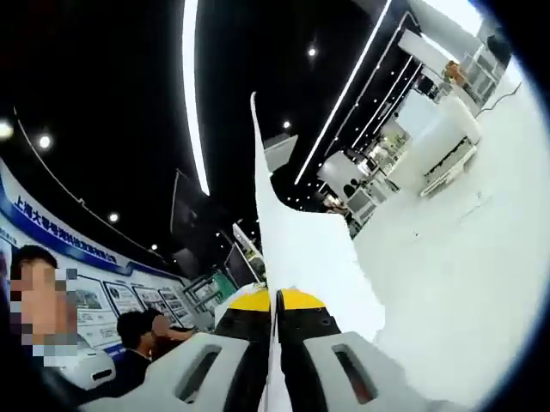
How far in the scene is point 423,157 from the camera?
0.445 m

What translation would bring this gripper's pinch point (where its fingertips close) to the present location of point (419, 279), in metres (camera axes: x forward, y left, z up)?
(0.091, -0.236, -0.066)

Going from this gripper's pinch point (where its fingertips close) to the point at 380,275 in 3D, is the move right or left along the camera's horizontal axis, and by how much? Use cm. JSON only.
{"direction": "right", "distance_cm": 23.7}

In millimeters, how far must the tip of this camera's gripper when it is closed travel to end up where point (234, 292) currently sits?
1660

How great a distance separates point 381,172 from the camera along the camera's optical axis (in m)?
3.186

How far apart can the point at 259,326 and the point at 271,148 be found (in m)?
3.365

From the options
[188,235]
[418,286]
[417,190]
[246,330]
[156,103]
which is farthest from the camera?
[156,103]

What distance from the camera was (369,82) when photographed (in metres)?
3.716

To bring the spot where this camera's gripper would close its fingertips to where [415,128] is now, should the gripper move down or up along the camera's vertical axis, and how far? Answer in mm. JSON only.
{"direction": "up", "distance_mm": 423}

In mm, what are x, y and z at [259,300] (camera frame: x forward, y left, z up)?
(92, 9, -52)

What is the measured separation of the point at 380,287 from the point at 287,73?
301.6 centimetres

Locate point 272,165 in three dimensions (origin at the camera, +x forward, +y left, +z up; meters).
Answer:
(3.800, 0.057, 0.929)

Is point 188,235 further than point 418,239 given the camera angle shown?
Yes

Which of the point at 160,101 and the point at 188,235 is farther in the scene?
the point at 160,101

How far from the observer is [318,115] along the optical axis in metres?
3.762

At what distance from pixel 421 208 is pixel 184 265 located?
1.819m

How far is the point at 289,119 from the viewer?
3.287m

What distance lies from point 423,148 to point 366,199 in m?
2.652

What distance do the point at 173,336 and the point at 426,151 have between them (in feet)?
5.974

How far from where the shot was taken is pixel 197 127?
5.748 ft

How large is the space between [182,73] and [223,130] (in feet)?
4.650

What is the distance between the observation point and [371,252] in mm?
529

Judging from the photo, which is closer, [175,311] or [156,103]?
[156,103]

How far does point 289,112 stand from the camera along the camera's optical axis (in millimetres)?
3107

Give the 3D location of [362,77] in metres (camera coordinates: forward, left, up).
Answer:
(3.415, -2.275, 3.443)

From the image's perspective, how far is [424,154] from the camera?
1.422ft

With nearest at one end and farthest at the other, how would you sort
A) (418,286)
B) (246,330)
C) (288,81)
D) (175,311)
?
(246,330), (418,286), (288,81), (175,311)
